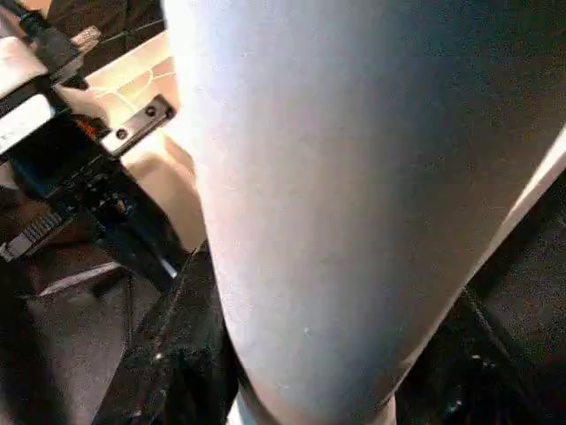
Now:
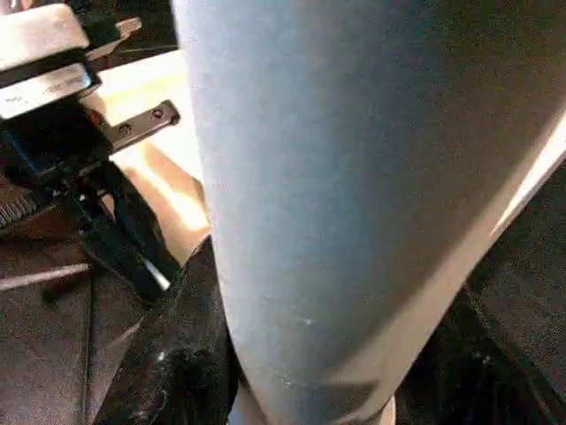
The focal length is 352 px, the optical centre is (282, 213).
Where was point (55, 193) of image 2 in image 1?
[70, 208]
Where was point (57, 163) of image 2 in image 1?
[61, 182]
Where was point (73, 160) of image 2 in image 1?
[76, 177]
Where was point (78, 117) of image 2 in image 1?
[75, 133]
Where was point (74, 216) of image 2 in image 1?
[91, 227]
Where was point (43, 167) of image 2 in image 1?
[50, 189]
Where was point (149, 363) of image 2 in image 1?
on the gripper
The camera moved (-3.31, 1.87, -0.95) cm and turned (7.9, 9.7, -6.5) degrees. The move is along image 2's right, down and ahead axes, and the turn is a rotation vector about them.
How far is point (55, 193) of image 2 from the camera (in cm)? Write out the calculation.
Match in image 1: (70, 208)
Lens distortion: small
With the camera's turn undone = (70, 208) rotated by (-7.9, -9.7, 6.5) degrees = (-23, 228)
Shift in x = -23 − 55 = -78 px
Pixels from centre = -23 − 282 = -305 px
Depth = (focal length × move right − pixels from centre × move ahead) / shift = (352 × (-3.31) − (-305) × (-0.95)) / (-78) = (-1165.12 − 289.75) / (-78) = -1454.87 / (-78) = 18.7 cm
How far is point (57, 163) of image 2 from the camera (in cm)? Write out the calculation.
Match in image 1: (61, 182)
Lens distortion: small
With the camera's turn undone = (61, 182) rotated by (-7.9, -9.7, 6.5) degrees = (-27, 198)
Shift in x = -27 − 57 = -84 px
Pixels from centre = -27 − 282 = -309 px
Depth = (focal length × move right − pixels from centre × move ahead) / shift = (352 × (-3.31) − (-309) × (-0.95)) / (-84) = (-1165.12 − 293.55) / (-84) = -1458.67 / (-84) = 17.4 cm
